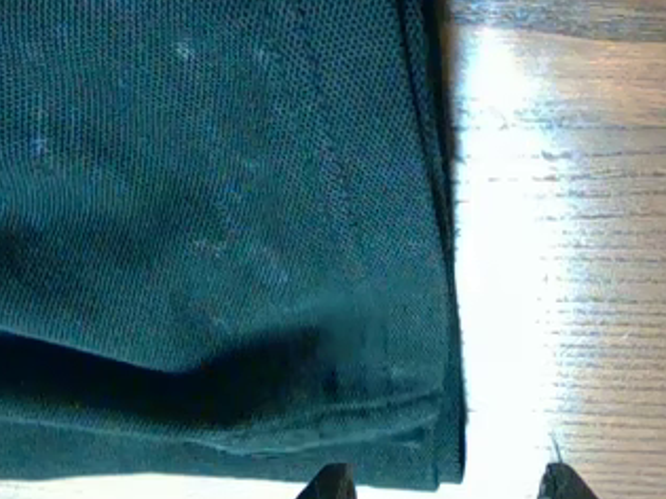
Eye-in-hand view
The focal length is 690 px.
Which of the spot at column 159, row 9 or the spot at column 633, row 481 is the shorter distance from the camera? Answer: spot at column 159, row 9
Measure how far the spot at column 633, row 481 and the spot at column 440, row 204 are from each other. (Unit: centimetres) Answer: 11.6
How far away from the viewer does the spot at column 569, row 263 sit? (Unit: centimetres) Answer: 15.0
Depth of the spot at column 24, row 193 from the viewer? (Unit: centimetres) Answer: 14.5
